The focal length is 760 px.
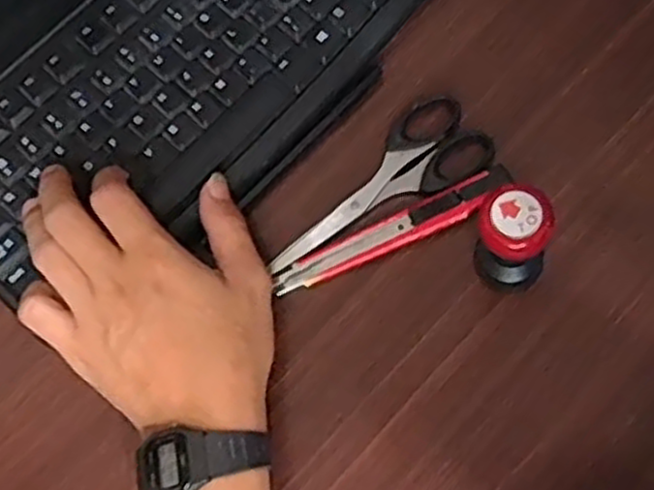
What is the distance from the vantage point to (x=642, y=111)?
0.430 m

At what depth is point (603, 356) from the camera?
1.335 feet

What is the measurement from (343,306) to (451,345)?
6.3 centimetres

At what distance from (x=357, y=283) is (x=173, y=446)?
5.08 inches

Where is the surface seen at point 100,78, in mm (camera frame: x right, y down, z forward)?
(-133, -98, 460)

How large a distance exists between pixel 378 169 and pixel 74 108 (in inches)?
7.12

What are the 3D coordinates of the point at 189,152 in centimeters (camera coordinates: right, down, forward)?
(-7.9, -5.3, 44.6)

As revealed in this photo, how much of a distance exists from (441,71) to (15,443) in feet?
1.044

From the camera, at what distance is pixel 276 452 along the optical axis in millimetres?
402

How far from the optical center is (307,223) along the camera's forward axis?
0.442 m

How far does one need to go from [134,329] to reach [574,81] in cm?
28.4

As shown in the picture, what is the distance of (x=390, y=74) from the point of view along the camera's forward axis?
0.456 metres

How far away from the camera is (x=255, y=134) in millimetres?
447

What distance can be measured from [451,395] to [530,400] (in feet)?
0.139

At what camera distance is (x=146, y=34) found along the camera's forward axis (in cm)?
46.4

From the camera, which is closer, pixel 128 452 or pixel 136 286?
pixel 136 286

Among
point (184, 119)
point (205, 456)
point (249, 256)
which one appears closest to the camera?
point (205, 456)

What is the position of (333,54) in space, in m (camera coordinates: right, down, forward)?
(0.004, -0.114, 0.455)

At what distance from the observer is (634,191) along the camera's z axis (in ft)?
1.400

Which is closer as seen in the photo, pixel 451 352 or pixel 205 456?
pixel 205 456

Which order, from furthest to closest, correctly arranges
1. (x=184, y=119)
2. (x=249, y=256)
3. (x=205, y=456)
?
(x=184, y=119)
(x=249, y=256)
(x=205, y=456)

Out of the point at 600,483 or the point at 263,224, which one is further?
the point at 263,224

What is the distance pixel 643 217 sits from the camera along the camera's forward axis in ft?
1.391
